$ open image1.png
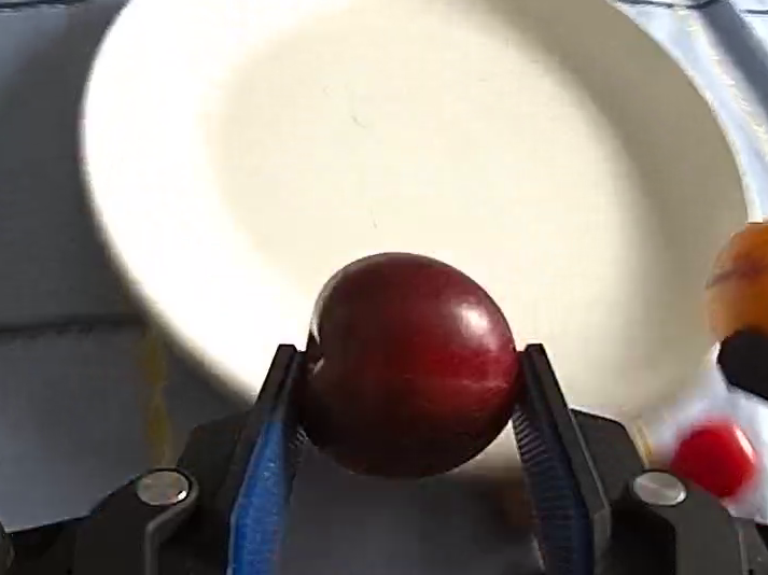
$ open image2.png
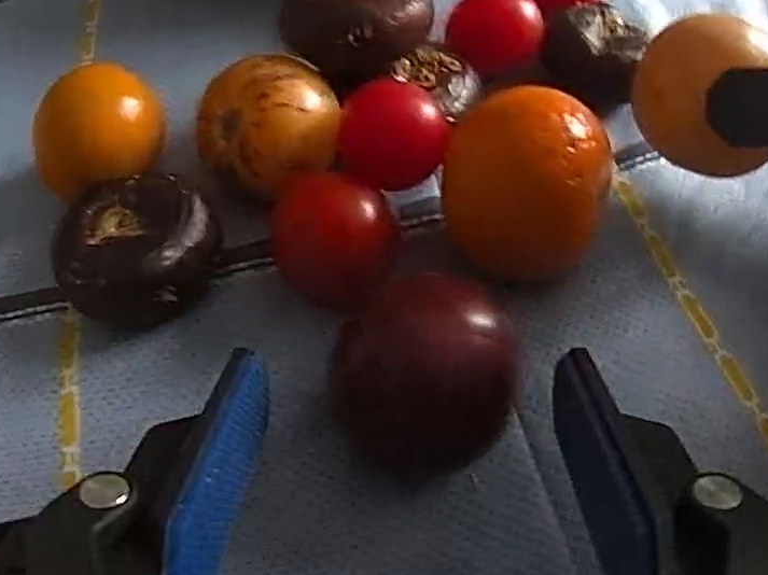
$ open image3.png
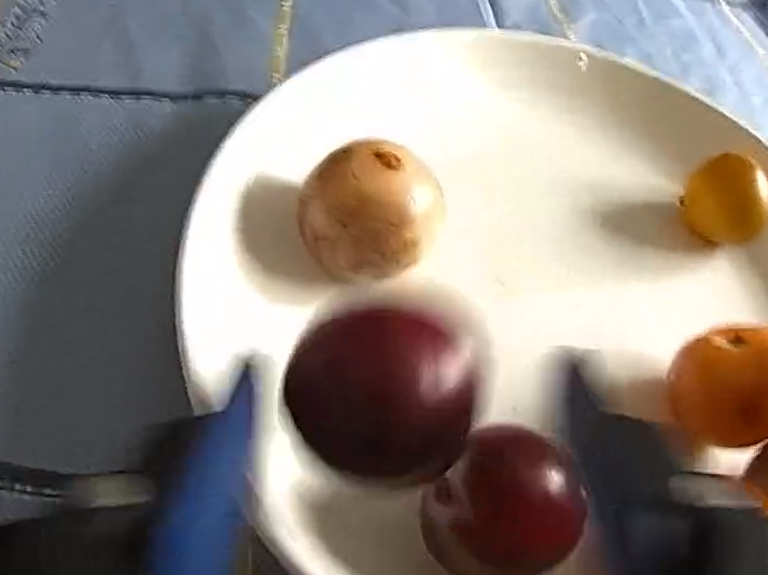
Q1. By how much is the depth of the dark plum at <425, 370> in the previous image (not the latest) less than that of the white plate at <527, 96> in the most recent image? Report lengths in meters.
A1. 0.169 m

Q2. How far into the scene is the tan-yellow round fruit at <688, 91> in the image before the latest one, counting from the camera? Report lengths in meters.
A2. 0.154 m

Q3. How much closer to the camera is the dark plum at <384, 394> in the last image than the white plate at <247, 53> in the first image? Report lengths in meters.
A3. 0.160 m

